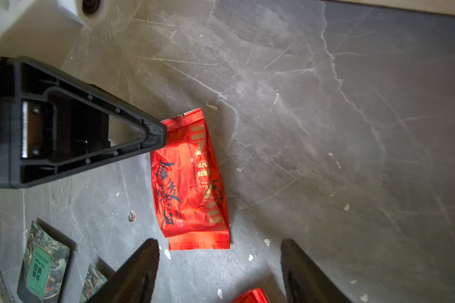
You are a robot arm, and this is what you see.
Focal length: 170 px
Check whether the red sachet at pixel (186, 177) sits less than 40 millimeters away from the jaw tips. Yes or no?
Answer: no
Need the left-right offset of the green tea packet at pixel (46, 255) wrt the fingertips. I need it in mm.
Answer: 197 millimeters left
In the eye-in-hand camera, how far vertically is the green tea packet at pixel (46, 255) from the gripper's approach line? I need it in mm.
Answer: 104 millimeters down
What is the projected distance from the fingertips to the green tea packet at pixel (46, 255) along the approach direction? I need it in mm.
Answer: 65 millimeters
